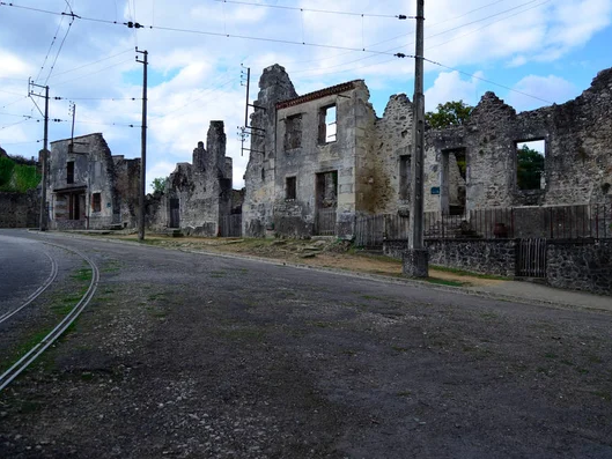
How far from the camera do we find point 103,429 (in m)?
4.10

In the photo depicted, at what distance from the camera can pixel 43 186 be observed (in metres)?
38.6

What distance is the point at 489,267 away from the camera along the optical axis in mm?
17872

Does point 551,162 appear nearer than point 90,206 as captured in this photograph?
Yes

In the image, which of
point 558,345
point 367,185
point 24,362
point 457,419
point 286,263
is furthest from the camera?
point 367,185

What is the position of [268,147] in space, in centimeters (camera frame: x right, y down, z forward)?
(-212, -472, 3009)

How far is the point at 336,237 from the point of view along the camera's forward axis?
25.3 meters

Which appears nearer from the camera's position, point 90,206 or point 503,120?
point 503,120

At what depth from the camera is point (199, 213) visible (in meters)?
35.9

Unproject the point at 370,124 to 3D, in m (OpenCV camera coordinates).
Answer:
(3.24, -5.26, 26.06)

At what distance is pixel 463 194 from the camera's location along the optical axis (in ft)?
84.6

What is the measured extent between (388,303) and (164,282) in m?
4.92

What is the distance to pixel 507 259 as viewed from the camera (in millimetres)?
17455

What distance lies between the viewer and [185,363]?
18.9 feet

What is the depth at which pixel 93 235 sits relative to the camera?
115 feet

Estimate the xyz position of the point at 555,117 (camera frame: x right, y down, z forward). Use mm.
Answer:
(9564, -4295, 19797)

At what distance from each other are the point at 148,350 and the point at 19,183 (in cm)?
5989

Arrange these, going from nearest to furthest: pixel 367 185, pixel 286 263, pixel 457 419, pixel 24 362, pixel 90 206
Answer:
pixel 457 419
pixel 24 362
pixel 286 263
pixel 367 185
pixel 90 206

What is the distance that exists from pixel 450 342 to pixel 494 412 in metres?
2.59

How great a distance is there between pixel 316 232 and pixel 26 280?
16628mm

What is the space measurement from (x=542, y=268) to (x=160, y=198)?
32.1m

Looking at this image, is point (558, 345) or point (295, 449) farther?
point (558, 345)

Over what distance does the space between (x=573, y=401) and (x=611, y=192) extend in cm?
1565
